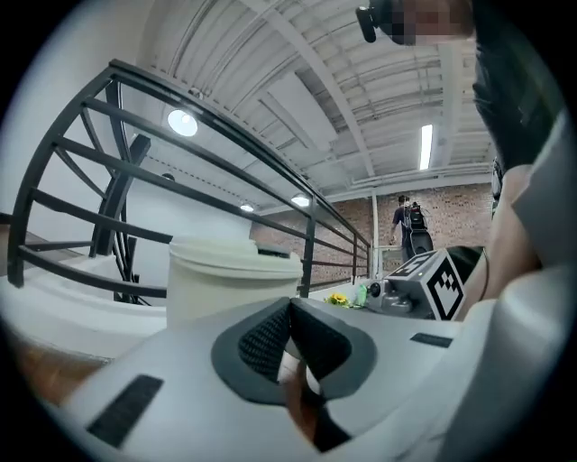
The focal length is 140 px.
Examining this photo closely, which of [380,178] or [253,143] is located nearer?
[253,143]

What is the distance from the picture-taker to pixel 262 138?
3.321 m

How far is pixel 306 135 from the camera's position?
3027 millimetres

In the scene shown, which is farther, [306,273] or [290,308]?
[306,273]

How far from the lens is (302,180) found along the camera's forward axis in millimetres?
1083

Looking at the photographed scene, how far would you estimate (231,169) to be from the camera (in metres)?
0.610

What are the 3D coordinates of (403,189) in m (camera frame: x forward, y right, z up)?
(4.071, 4.212, 1.483)

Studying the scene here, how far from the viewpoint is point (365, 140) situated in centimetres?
309.1

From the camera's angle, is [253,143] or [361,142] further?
[361,142]

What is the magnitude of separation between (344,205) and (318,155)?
239.1 cm

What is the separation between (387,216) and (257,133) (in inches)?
195.34

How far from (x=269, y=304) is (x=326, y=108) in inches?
146.83

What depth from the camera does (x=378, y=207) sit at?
452.9 cm

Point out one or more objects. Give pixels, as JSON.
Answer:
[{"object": "bin", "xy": [229, 280]}]

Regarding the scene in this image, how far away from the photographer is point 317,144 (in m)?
3.124

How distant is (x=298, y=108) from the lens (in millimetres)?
2172

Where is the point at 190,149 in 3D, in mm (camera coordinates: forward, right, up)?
(462, -428, 350)

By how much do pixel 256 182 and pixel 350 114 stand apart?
10.223 ft
